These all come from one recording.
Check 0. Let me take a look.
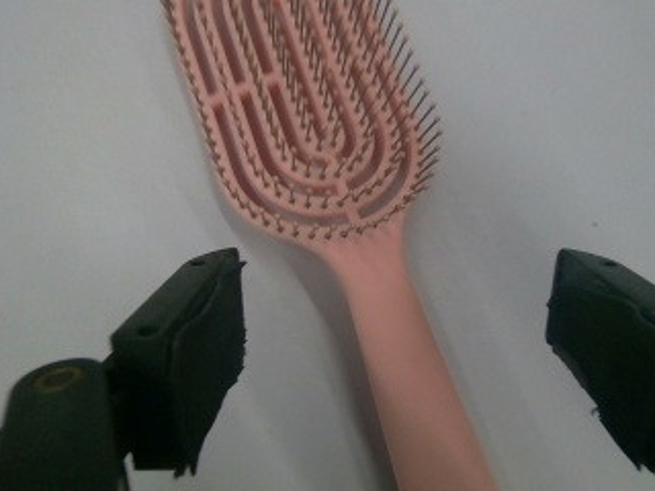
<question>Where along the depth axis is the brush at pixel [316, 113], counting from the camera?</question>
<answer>149 millimetres.</answer>
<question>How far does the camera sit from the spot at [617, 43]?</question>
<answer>174 millimetres.</answer>
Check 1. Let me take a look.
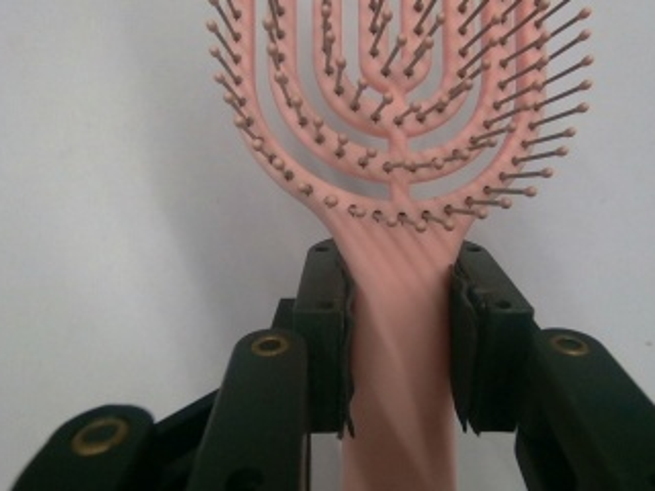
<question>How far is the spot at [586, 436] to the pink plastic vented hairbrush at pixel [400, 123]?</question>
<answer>57 millimetres.</answer>
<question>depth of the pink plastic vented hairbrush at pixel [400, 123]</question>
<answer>81 millimetres.</answer>
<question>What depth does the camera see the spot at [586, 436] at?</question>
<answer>49 millimetres.</answer>
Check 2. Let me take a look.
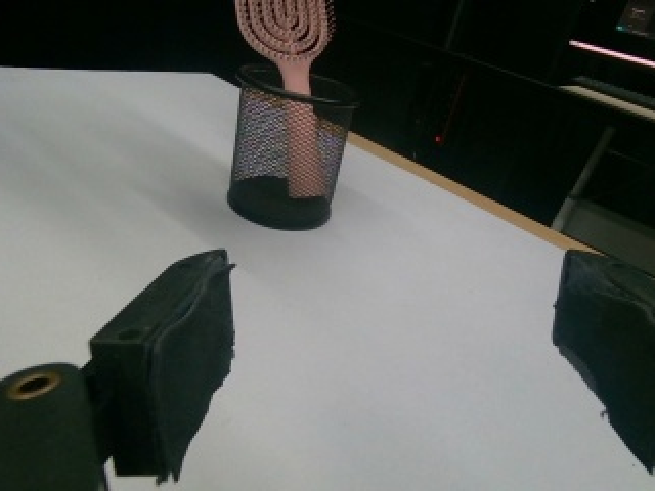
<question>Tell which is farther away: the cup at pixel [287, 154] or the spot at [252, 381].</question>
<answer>The cup at pixel [287, 154].</answer>
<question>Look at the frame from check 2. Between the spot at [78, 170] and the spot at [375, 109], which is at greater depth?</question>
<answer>The spot at [375, 109].</answer>
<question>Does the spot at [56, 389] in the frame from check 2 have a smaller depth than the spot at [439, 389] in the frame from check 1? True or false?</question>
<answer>True.</answer>
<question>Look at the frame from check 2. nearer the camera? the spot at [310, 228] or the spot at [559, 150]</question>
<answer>The spot at [310, 228].</answer>
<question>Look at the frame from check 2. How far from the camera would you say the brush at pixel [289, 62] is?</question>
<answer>339 millimetres.</answer>
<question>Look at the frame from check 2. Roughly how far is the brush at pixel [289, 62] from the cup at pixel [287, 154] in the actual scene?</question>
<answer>83 millimetres.</answer>
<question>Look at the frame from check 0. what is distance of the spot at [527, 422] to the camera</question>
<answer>151 millimetres.</answer>
